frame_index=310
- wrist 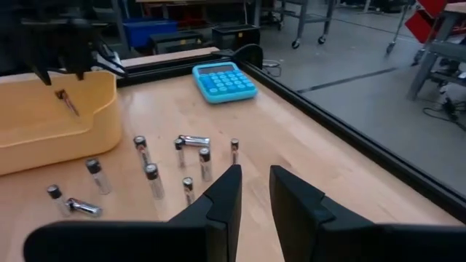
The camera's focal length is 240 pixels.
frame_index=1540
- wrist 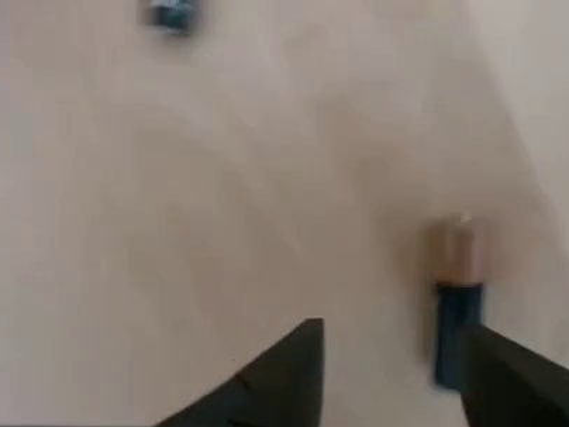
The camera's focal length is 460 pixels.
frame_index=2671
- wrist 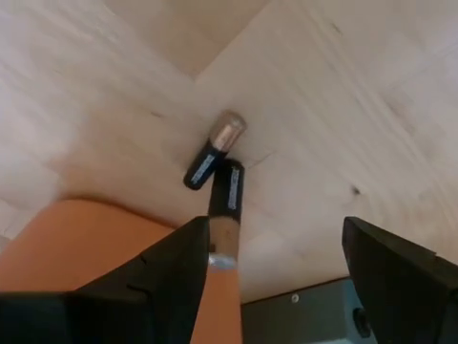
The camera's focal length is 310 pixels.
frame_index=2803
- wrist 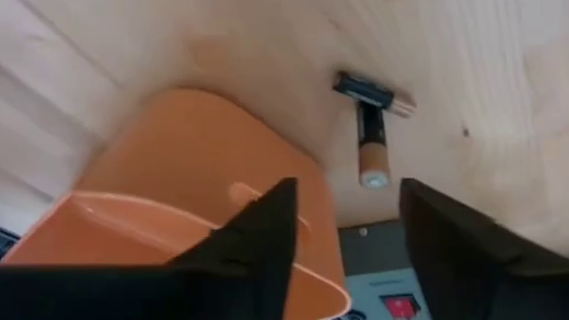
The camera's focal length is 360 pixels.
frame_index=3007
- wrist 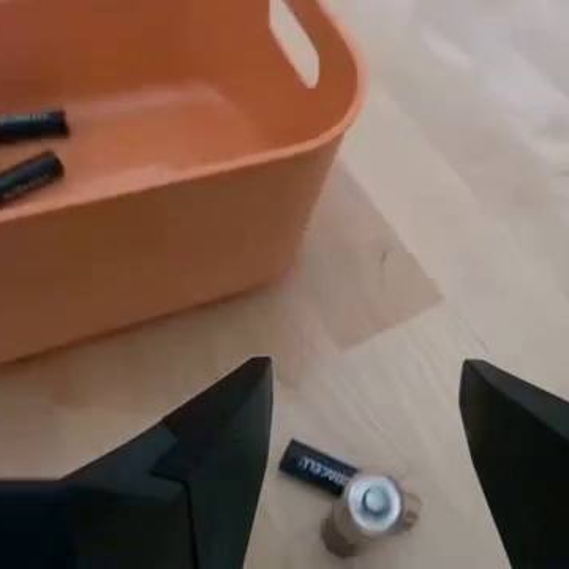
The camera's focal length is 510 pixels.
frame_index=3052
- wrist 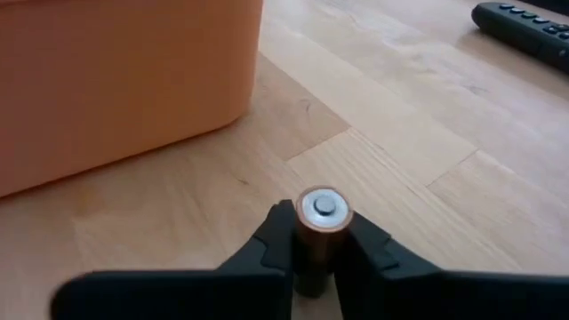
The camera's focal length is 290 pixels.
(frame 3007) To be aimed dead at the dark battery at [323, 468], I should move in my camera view down.
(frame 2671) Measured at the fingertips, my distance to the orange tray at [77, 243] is 4.0 in.
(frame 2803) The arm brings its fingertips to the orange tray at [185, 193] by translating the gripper 2.6 in to the left, 0.8 in down and 1.2 in forward.
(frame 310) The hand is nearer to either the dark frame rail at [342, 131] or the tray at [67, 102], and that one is the dark frame rail.
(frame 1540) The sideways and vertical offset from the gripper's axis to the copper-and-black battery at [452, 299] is 0.7 in to the right and 0.0 in up.
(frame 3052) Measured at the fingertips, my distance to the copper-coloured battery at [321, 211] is 1.2 in.
